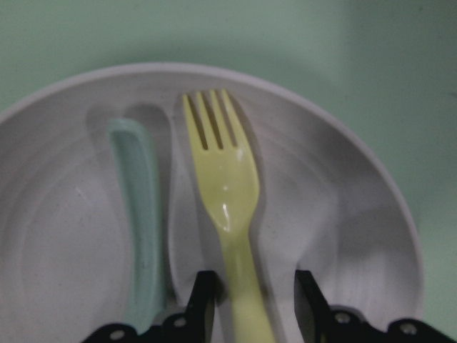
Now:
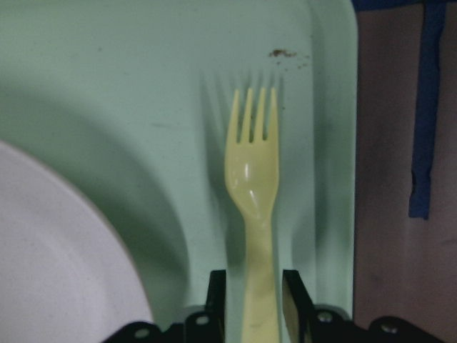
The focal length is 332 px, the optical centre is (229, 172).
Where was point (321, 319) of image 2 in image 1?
on the gripper
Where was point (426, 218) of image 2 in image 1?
out of view
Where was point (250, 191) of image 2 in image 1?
moved
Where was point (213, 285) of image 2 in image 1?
on the gripper
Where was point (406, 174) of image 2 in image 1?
out of view
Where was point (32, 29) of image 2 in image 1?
out of view
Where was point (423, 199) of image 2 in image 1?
out of view
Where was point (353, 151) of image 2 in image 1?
out of view
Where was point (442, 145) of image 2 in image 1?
out of view
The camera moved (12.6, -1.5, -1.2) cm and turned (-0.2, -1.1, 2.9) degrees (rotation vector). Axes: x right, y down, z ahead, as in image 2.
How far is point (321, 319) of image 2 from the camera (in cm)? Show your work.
In image 1: it moves with the camera, so can't triangulate
Estimated depth ≈ 11.1 cm
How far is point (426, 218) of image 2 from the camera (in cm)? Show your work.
In image 1: out of view, so can't triangulate
Estimated depth ≈ 16.5 cm
